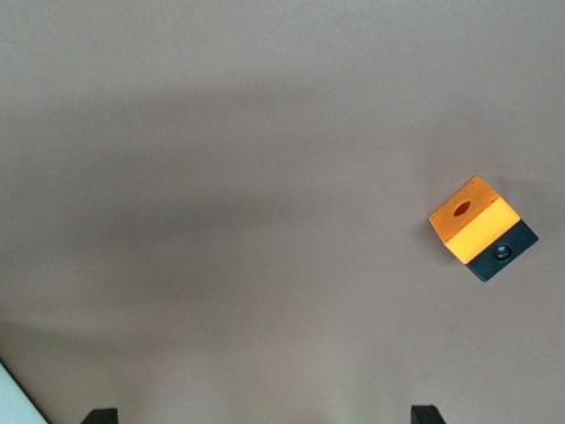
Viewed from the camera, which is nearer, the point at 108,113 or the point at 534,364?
the point at 108,113

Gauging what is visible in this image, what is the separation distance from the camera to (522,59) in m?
0.492

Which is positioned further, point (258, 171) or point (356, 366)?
point (356, 366)

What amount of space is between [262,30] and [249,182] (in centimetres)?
15.8

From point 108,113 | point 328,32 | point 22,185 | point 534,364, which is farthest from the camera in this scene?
point 534,364

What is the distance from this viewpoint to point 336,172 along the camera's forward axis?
54.3cm

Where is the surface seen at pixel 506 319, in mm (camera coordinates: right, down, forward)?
(279, 134, 600)

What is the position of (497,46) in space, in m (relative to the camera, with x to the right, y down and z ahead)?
(0.213, -0.163, 0.489)

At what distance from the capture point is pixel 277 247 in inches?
22.79

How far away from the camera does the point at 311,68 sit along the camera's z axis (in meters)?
0.505

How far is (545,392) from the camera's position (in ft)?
2.090

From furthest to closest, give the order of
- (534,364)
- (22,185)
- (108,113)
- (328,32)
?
1. (534,364)
2. (22,185)
3. (108,113)
4. (328,32)

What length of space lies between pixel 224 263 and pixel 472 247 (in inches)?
10.93

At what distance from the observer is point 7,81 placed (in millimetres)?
525

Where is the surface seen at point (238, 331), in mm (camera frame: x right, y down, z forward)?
(-55, 151, 623)

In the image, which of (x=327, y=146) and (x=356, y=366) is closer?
(x=327, y=146)

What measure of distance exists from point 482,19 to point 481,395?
46.7 centimetres

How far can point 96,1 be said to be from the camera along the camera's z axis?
0.493 meters

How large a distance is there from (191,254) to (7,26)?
0.980 ft

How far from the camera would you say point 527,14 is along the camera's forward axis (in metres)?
0.477

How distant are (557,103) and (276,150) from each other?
29.6cm

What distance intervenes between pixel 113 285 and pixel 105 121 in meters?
0.200

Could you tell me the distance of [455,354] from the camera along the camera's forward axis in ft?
2.039
